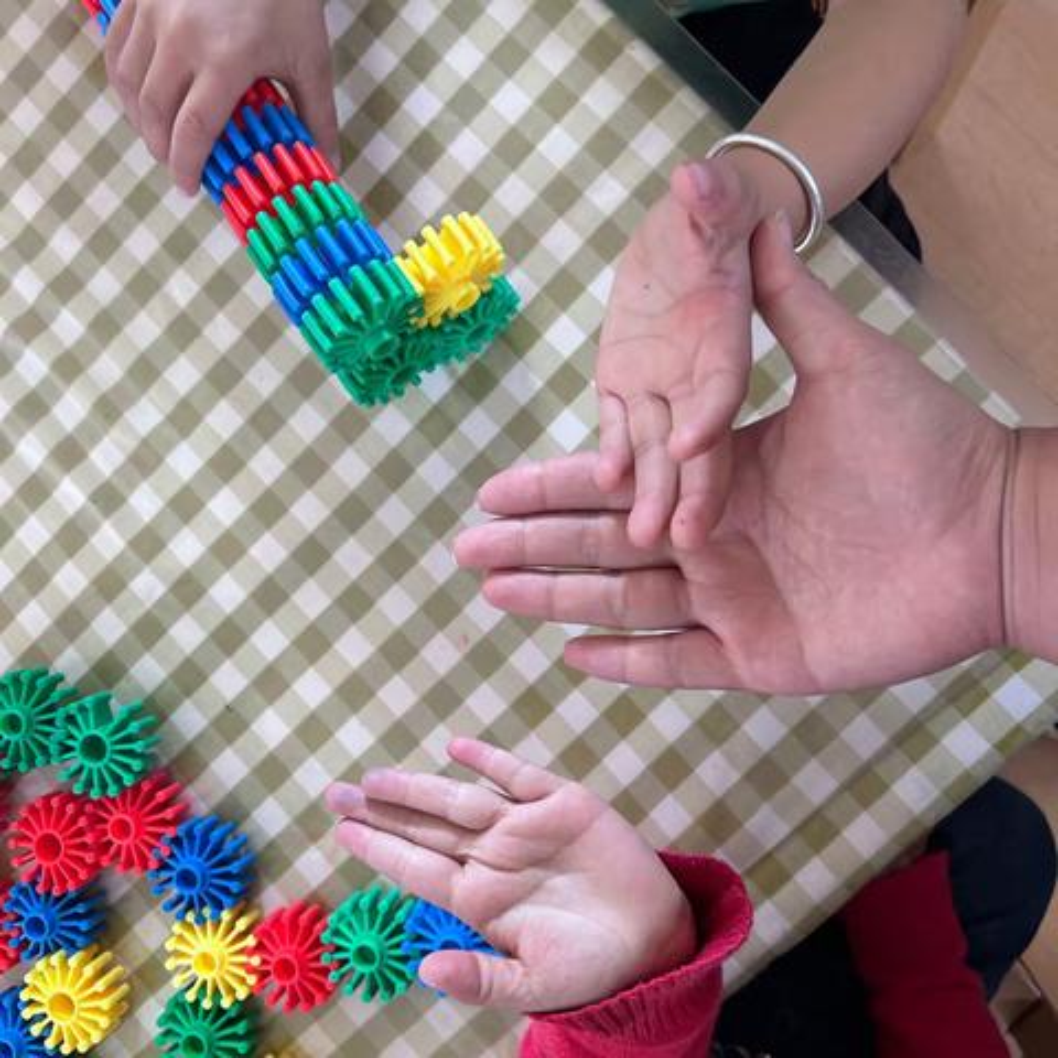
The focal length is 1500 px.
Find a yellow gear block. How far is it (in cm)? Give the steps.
Pixel: (450, 265)
Edge pixels: (417, 322), (481, 219)
Size in pixels = √((481 - 417)² + (322 - 219)²) = 121 px
Actual size ≈ 3.9 cm
Depth = focal length × actual size / size in pixels = 1500 × 3.9 / 121 = 48.3 cm
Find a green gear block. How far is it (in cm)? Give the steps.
Pixel: (366, 331)
Edge pixels: (364, 265), (366, 404)
Size in pixels = √((366 - 364)² + (404 - 265)²) = 139 px
Actual size ≈ 4.4 cm
Depth = focal length × actual size / size in pixels = 1500 × 4.4 / 139 = 47.5 cm
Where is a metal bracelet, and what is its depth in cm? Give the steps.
Pixel: (794, 168)
Edge pixels: (739, 133), (821, 232)
Size in pixels = √((821 - 739)² + (232 - 133)²) = 129 px
Actual size ≈ 4.1 cm
Depth = focal length × actual size / size in pixels = 1500 × 4.1 / 129 = 47.7 cm
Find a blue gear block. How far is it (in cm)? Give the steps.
Pixel: (325, 263)
Edge pixels: (276, 298), (373, 230)
Size in pixels = √((373 - 276)² + (298 - 230)²) = 118 px
Actual size ≈ 3.8 cm
Depth = focal length × actual size / size in pixels = 1500 × 3.8 / 118 = 48.3 cm
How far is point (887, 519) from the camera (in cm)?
43.8
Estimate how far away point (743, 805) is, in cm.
50.3
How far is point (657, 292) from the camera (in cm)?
43.2
